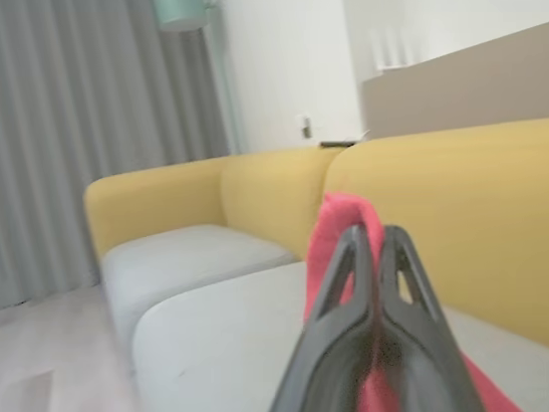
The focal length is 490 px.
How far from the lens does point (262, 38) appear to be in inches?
100.46

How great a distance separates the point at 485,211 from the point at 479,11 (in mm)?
960

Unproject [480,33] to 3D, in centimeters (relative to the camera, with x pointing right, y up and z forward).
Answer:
(67.4, 57.3, 152.3)

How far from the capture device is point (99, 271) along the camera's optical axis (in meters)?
3.30

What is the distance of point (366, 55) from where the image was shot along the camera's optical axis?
1.81 m

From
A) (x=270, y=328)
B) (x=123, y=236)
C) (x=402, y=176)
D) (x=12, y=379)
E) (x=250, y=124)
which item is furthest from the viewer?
(x=250, y=124)

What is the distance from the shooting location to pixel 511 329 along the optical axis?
2.739ft

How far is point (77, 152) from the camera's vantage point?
10.717 feet

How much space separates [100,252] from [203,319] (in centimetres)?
164.6

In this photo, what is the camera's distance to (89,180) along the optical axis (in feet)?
10.80

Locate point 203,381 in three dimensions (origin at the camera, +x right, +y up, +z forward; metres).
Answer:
(-0.112, -0.286, 0.839)

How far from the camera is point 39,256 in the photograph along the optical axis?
3217mm

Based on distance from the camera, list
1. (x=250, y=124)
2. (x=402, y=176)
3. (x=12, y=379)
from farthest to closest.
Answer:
1. (x=250, y=124)
2. (x=12, y=379)
3. (x=402, y=176)

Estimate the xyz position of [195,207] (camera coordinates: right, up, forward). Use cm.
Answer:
(-38.7, -0.7, 261.6)

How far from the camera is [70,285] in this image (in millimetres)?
3278

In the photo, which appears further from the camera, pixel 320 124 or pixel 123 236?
pixel 123 236

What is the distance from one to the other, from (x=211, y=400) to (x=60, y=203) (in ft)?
9.08

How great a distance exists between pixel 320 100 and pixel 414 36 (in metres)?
0.47

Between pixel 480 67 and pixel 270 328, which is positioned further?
pixel 480 67

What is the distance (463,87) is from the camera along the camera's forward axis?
128.8 cm

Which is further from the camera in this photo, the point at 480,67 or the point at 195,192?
the point at 195,192

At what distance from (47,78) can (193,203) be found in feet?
4.36

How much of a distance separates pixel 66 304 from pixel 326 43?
201.3 cm
